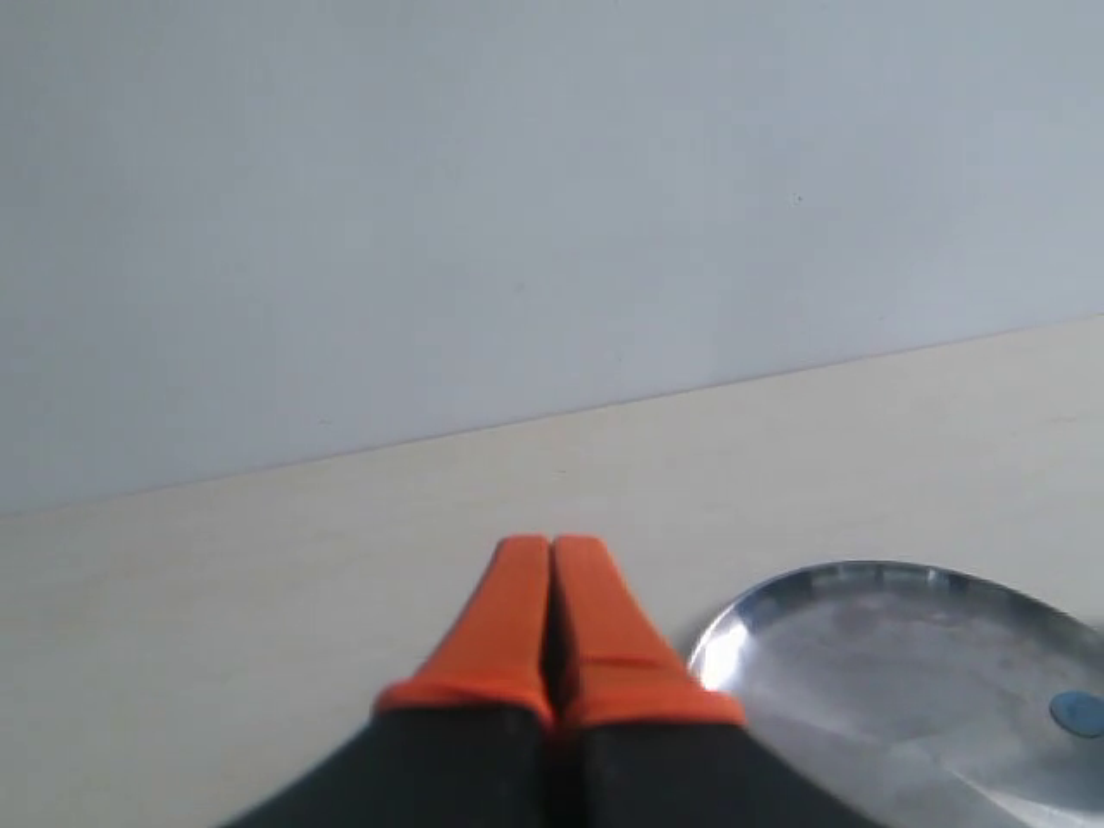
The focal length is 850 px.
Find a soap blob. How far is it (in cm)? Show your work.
Position in the image: (1077, 711)
Edge pixels: (1076, 690), (1076, 735)
Span in the image = 735 - 690 = 45 px
Actual span ≈ 2.5 cm
Depth = focal length * actual span / span in the image = 850 * 2.5 / 45 = 47.2 cm
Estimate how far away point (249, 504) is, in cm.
65.1
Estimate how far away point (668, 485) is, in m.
0.64
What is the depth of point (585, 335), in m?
0.70
